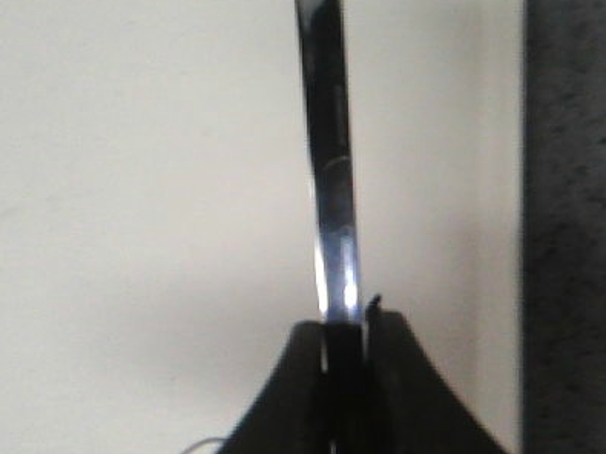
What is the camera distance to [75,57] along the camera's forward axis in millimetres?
210

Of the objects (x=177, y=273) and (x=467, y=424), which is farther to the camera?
(x=177, y=273)

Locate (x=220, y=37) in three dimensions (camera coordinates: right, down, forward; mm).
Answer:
(-23, -52, 206)

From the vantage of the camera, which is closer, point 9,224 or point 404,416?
point 404,416

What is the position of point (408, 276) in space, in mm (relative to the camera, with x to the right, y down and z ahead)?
(28, 13, 198)

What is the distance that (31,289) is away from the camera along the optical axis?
0.208 metres

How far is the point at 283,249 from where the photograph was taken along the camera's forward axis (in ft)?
0.662

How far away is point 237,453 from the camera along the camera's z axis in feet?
0.264

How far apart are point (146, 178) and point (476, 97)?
91 mm

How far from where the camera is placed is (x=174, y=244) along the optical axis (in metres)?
0.205

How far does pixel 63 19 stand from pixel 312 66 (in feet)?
0.475

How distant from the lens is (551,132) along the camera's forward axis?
19.8 centimetres

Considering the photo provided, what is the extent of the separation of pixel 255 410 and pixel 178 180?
125mm

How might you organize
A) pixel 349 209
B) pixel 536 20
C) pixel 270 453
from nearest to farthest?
pixel 270 453 < pixel 349 209 < pixel 536 20

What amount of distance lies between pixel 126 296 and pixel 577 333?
0.118 m

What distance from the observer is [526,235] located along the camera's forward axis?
19.7cm

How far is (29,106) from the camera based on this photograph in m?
0.211

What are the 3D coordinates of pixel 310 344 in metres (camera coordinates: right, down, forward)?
(0.001, 0.016, 0.105)

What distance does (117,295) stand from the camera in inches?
8.10

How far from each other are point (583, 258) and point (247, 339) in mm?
90

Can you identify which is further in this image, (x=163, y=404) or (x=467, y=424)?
(x=163, y=404)

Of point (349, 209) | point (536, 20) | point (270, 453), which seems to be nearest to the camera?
point (270, 453)

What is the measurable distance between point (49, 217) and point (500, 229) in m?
0.120
